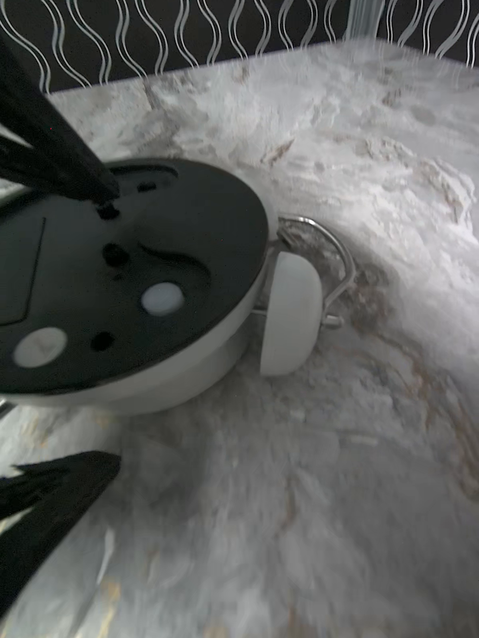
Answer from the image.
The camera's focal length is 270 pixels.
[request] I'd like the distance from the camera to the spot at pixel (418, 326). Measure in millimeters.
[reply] I'd say 131 millimeters.
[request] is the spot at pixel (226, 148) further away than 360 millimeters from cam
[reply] no
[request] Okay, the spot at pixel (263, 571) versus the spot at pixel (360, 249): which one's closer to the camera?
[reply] The spot at pixel (263, 571) is the nearer one.
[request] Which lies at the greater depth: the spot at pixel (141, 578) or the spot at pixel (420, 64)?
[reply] The more distant is the spot at pixel (420, 64).
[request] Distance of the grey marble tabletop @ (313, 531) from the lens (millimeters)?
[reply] 88 millimeters from the camera.
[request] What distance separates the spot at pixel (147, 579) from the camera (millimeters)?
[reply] I'd estimate 85 millimeters.
